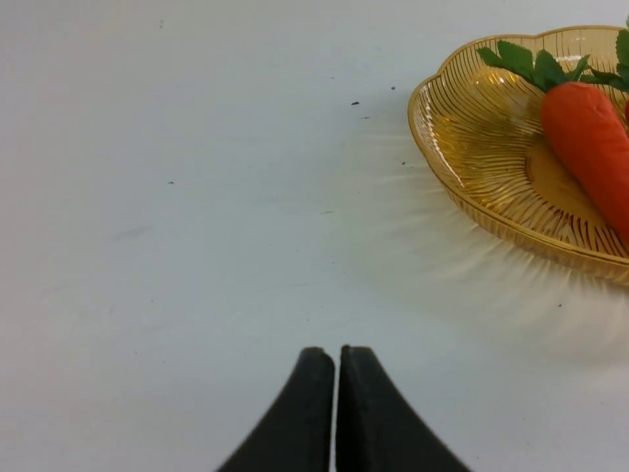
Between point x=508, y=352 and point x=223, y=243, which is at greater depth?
point x=223, y=243
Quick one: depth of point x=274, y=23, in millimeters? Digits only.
547
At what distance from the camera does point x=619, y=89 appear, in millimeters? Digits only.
380
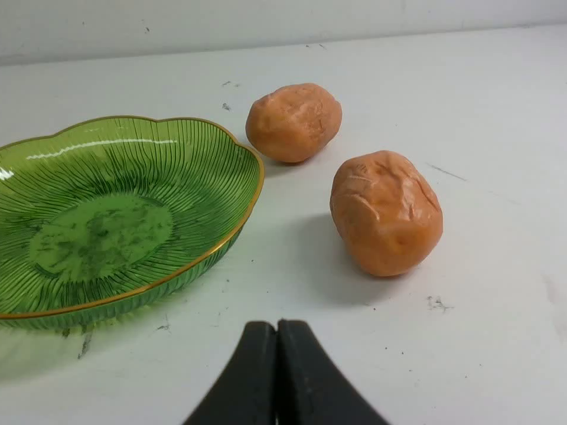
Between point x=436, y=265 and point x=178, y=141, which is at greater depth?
point x=178, y=141
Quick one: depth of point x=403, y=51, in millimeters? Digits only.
654
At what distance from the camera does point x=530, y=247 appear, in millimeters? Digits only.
347
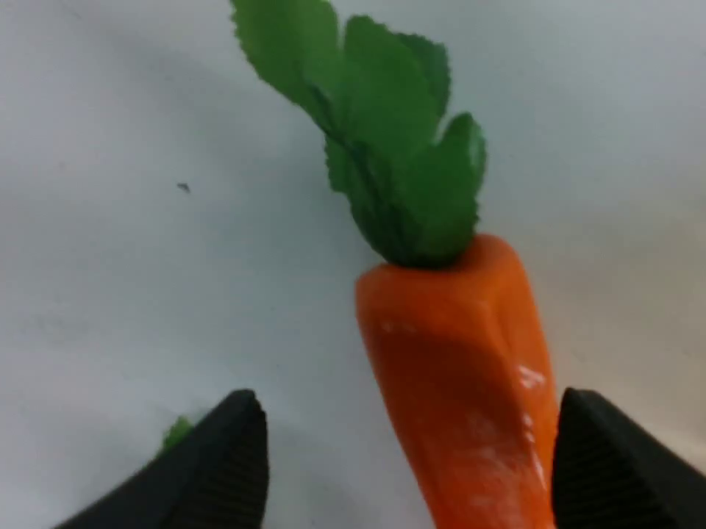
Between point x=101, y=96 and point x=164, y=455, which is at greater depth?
point x=101, y=96
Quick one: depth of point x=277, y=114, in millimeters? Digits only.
168
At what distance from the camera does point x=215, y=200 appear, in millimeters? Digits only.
168
